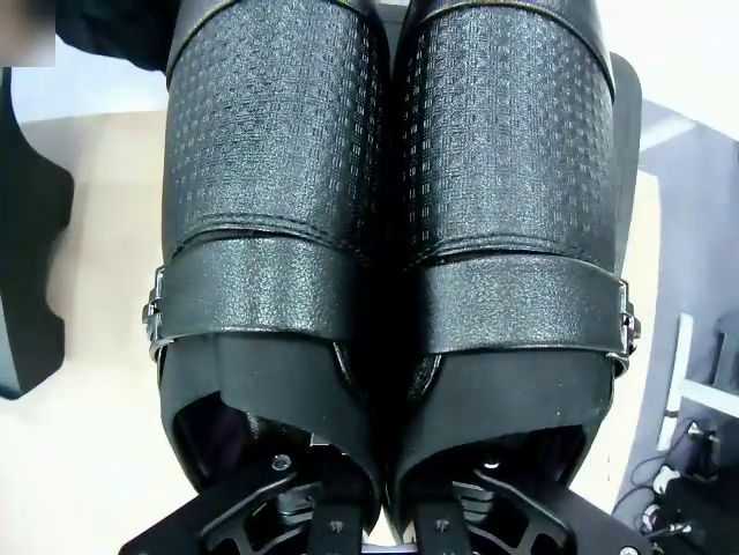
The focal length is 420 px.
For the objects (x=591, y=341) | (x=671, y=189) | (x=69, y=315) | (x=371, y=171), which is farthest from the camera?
(x=671, y=189)

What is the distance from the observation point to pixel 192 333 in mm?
91

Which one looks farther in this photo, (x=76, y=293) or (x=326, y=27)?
(x=76, y=293)

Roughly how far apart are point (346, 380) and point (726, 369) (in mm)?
1632

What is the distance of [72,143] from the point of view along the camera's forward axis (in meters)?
0.286

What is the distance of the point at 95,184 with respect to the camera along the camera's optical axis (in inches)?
11.27

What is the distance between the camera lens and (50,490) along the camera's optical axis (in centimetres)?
28.6

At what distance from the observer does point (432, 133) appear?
0.333 feet

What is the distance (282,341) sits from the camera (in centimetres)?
8.8

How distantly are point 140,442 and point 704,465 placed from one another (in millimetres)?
1707

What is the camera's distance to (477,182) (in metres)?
0.094

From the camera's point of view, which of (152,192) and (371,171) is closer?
(371,171)

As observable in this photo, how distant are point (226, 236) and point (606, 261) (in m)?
0.096

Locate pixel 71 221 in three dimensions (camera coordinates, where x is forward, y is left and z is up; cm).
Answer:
(28.6, 25.2, 5.5)

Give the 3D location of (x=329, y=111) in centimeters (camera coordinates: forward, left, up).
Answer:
(9.8, 1.0, 4.4)

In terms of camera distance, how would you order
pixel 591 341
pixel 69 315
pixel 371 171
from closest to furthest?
pixel 591 341
pixel 371 171
pixel 69 315

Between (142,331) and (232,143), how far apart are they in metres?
0.247

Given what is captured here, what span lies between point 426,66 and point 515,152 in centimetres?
3.6

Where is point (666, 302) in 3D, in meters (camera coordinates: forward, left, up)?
(1.146, -0.983, -0.053)

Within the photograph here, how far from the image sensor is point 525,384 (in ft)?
0.272

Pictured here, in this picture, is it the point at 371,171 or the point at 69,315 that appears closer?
the point at 371,171

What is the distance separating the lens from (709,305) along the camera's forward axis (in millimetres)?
1153

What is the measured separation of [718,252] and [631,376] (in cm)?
138.6
